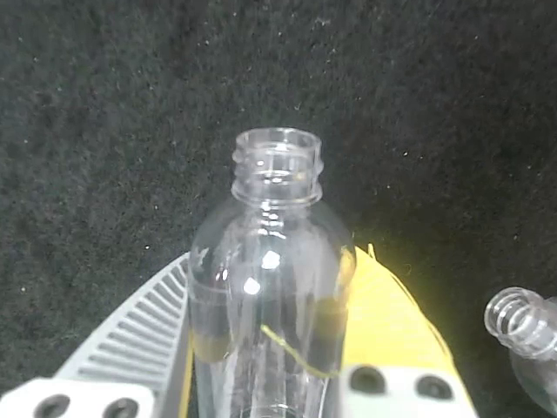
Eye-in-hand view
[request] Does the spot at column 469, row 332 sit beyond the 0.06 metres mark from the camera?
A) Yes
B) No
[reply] A)
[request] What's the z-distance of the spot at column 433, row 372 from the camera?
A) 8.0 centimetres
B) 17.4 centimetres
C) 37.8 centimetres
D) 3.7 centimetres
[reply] A)
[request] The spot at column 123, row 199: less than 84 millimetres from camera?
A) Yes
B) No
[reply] B)
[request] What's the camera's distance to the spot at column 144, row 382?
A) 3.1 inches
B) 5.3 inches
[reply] A)
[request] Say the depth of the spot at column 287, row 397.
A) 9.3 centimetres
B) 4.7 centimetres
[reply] A)
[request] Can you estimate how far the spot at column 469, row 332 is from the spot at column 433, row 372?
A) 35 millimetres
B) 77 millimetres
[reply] B)
